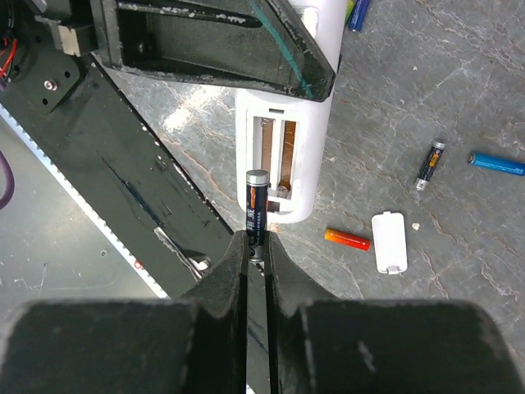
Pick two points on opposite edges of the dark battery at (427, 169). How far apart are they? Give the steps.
True size ≈ 4.3 cm
Endpoints: (418, 190), (440, 141)
Apparent size = √((440 − 418)² + (190 − 141)²) = 54 px
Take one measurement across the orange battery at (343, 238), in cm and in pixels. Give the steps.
True size ≈ 4.3 cm
Endpoints: (324, 233), (369, 245)
Apparent size = √((369 − 324)² + (245 − 233)²) = 47 px
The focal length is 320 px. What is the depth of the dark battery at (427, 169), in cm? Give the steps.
Distance = focal length × true size / apparent size = 320 × 4.3 / 54 = 25.5 cm
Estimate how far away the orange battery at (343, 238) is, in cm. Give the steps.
Distance = focal length × true size / apparent size = 320 × 4.3 / 47 = 29.3 cm
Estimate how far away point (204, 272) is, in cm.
35.2
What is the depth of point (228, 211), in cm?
32.7
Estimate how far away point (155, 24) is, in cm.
12.2
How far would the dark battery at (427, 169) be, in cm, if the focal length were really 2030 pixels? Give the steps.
Distance = focal length × true size / apparent size = 2030 × 4.3 / 54 = 161.6 cm
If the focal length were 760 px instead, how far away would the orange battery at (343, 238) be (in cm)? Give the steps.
Distance = focal length × true size / apparent size = 760 × 4.3 / 47 = 69.5 cm
